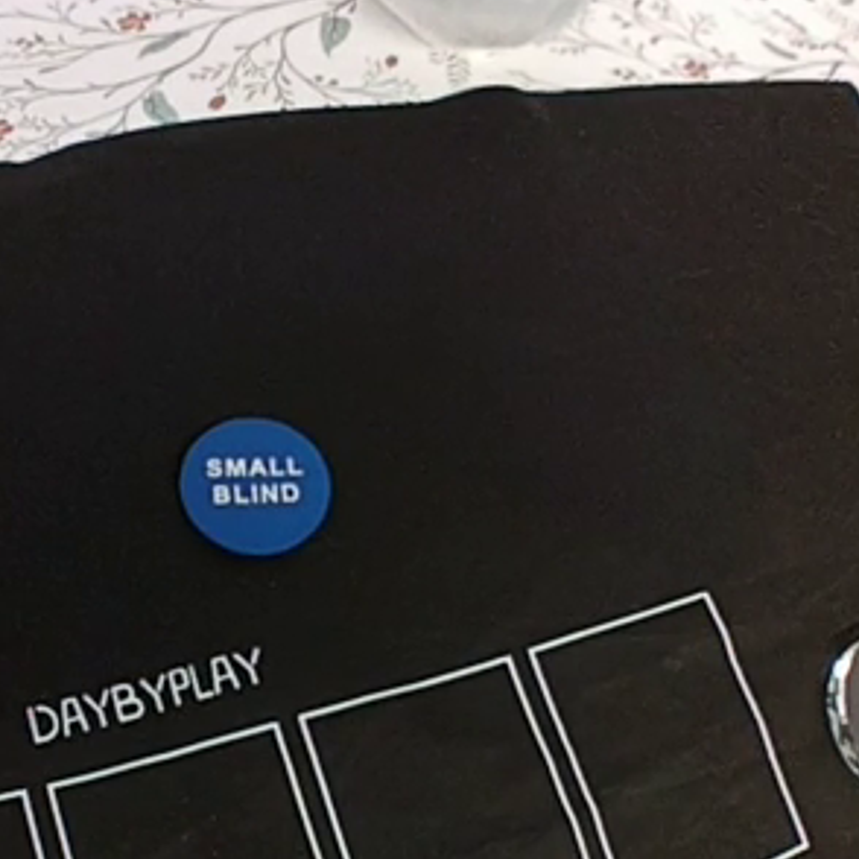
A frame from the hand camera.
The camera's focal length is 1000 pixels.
Q: check: width of the blue small-blind disc < 3 cm? Format: JSON
A: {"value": false}
Q: Estimate the distance between the camera and the floral cloth. [centimetres] Format: JSON
A: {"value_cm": 38.9}
